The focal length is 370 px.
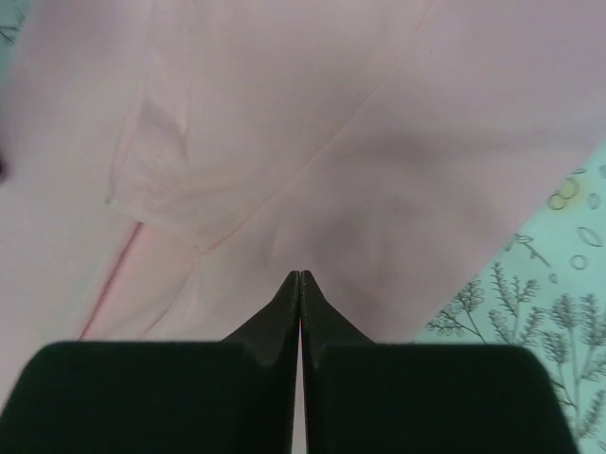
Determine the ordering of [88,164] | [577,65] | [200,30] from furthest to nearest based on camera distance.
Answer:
[88,164] → [200,30] → [577,65]

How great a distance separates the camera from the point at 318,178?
168 millimetres

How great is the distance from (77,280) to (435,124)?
7.71 inches

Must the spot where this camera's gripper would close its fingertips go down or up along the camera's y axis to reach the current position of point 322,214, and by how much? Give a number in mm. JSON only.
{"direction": "up", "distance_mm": 27}

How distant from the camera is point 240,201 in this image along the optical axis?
17.4 centimetres

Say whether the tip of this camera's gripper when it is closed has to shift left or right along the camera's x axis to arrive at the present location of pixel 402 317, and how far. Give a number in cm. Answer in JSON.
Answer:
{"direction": "right", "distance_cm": 4.7}

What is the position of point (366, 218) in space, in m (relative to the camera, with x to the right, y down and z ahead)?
(0.028, -0.005, 0.167)

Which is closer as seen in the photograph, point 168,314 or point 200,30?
point 200,30

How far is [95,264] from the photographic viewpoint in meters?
0.20

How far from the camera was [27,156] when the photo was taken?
7.47 inches

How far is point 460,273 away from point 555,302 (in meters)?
0.04

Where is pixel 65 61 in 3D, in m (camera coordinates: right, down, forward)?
(-0.114, -0.081, 0.177)

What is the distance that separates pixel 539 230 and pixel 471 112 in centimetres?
5.8

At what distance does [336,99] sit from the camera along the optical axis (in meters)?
0.16

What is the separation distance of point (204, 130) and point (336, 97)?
0.201 feet

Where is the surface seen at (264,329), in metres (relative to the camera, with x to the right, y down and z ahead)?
(-0.009, 0.023, 0.087)

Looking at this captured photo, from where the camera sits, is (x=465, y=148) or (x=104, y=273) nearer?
(x=465, y=148)

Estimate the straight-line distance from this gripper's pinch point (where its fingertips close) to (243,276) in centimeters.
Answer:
4.2

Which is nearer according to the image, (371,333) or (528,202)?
(528,202)

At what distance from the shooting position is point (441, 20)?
14.7 cm

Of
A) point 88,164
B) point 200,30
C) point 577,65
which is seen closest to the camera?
point 577,65

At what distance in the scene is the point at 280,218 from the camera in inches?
6.83

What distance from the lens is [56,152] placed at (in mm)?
187

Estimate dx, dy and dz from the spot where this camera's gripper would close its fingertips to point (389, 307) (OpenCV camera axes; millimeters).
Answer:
(41, 16, 23)

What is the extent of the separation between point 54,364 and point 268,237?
0.472ft

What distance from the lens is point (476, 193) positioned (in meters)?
0.16

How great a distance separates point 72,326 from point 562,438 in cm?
23.4
